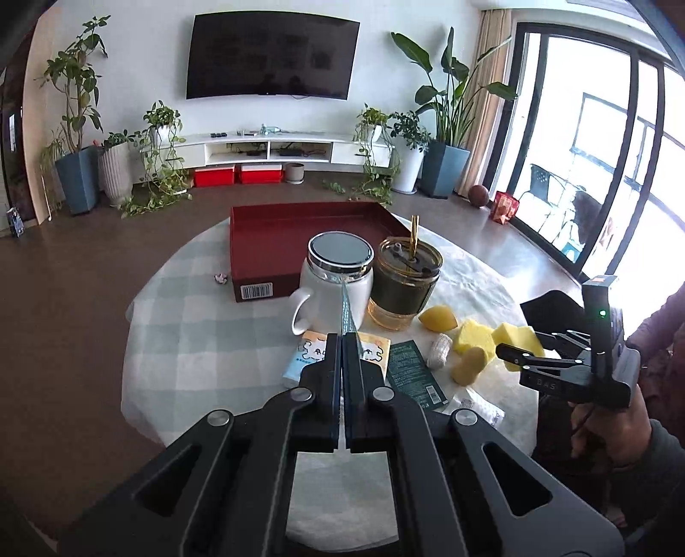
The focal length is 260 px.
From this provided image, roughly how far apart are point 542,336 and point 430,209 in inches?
78.70

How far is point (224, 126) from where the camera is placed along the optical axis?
68.37 inches

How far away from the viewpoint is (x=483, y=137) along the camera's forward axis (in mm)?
2140

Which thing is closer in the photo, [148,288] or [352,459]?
[352,459]

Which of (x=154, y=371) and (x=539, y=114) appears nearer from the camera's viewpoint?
(x=154, y=371)

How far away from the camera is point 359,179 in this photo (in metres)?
2.282

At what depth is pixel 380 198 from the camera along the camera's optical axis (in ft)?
6.604

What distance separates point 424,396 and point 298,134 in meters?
2.059

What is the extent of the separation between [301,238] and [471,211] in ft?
7.500

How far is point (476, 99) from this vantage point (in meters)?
1.971

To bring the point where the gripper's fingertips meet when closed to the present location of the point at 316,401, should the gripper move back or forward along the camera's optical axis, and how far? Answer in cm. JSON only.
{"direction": "back", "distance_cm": 5.4}

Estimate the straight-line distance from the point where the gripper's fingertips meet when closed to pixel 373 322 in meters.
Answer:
0.248

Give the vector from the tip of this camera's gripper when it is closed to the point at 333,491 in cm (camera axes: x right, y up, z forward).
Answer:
(-0.6, -16.8, 5.3)

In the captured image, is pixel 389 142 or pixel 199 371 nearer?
pixel 199 371

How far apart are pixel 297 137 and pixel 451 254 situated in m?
1.625

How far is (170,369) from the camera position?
253mm

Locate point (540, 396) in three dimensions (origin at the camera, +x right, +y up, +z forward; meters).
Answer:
(0.302, -0.184, 0.280)

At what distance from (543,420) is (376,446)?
0.347 metres

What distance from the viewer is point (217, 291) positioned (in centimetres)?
37.0

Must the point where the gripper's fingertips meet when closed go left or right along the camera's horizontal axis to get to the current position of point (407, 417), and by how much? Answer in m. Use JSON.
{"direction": "right", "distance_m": 0.019}

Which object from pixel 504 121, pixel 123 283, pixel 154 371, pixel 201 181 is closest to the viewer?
pixel 154 371

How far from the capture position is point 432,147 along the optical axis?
2.086m

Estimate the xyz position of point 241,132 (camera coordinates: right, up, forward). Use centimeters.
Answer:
(-78.1, 111.4, 176.9)

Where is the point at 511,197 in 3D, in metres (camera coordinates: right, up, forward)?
(1.619, 0.721, 2.050)

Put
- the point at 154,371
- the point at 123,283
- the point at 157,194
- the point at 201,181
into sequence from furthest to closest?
the point at 201,181 → the point at 157,194 → the point at 123,283 → the point at 154,371

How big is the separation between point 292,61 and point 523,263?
2.353 m

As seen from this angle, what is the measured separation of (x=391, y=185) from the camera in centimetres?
223.8
